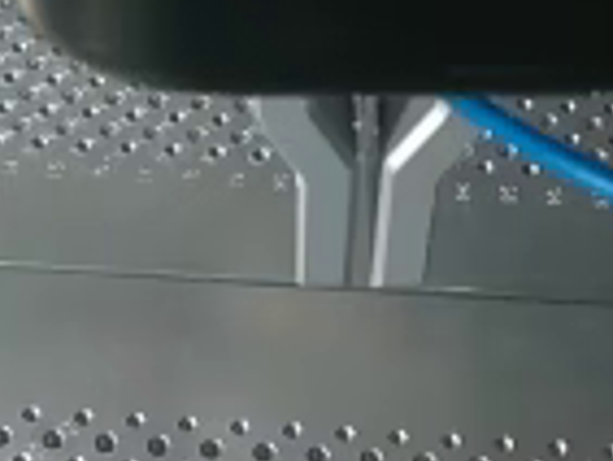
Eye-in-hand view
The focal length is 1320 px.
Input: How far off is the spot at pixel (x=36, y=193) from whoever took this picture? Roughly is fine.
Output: 0.57 m
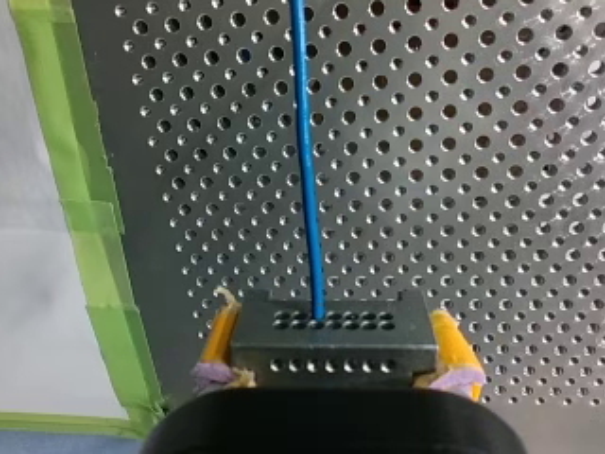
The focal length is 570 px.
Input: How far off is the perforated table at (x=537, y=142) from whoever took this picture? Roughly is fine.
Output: 0.34 m
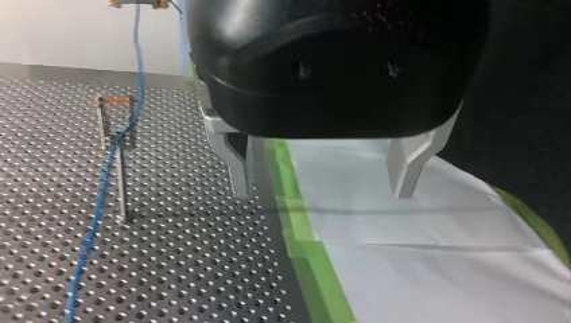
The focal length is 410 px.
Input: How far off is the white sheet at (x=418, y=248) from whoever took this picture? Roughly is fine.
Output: 0.57 m
